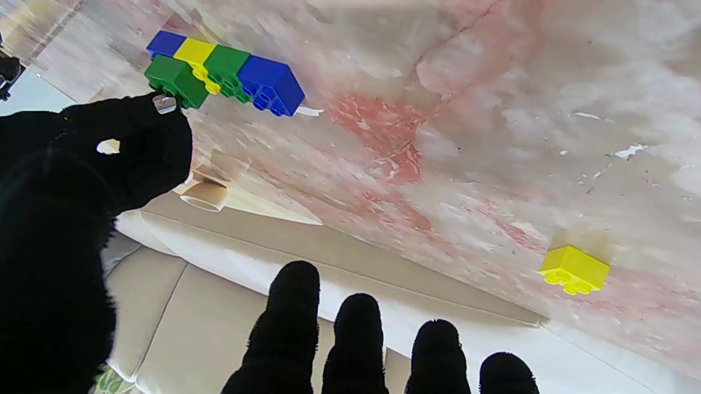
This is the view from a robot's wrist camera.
Q: How far from the camera would you say point column 440, row 278 is (cm)?
A: 54.3
Q: Would point column 556, row 317 be more than 100 cm from the camera in this shot?
A: No
Q: Depth to point column 540, row 174, please. Give it in cm.
A: 22.5
